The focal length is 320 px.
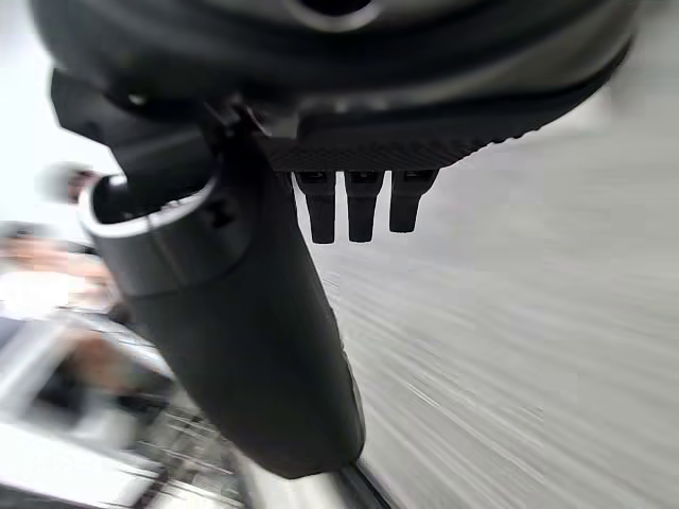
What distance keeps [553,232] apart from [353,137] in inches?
9.48

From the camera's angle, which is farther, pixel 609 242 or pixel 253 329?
pixel 609 242

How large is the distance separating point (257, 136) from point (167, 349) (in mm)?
44

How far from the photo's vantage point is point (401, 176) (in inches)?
4.49

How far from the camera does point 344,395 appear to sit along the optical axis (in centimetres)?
8.3

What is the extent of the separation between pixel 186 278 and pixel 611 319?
251 mm

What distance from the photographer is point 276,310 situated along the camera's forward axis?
0.06 metres

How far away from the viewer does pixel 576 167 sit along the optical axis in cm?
24.1

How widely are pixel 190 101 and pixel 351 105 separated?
25 millimetres

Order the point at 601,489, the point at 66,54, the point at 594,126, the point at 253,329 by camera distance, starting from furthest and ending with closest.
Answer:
1. the point at 594,126
2. the point at 601,489
3. the point at 253,329
4. the point at 66,54

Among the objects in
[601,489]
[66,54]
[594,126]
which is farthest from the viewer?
[594,126]

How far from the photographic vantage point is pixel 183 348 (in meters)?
0.06

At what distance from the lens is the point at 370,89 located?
49 millimetres

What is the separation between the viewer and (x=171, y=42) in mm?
41

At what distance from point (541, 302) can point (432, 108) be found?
0.23m

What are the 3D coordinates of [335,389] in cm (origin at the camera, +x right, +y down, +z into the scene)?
(-0.2, 3.3, 7.9)

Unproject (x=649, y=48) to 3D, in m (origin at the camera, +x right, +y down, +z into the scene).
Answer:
(0.214, -0.147, 0.216)

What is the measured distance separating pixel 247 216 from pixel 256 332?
23 millimetres

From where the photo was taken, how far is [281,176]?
0.272 ft

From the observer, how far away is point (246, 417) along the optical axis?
0.07 m

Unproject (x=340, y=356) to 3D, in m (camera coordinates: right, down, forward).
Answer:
(-0.001, 0.025, 0.080)

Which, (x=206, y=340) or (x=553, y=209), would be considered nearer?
(x=206, y=340)

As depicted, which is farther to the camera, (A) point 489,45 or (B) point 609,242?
(B) point 609,242
